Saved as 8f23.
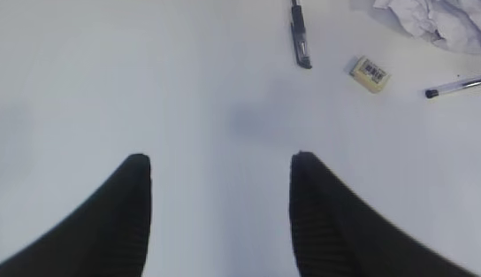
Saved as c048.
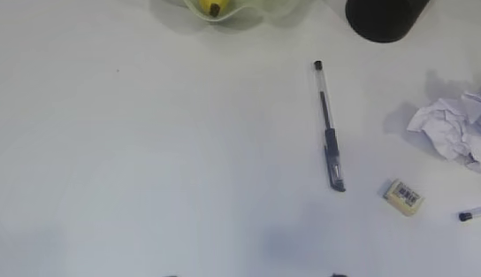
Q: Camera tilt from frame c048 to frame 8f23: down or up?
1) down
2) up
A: 1
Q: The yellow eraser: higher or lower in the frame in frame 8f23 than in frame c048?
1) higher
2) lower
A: 1
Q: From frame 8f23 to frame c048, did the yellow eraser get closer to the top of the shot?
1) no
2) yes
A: 1
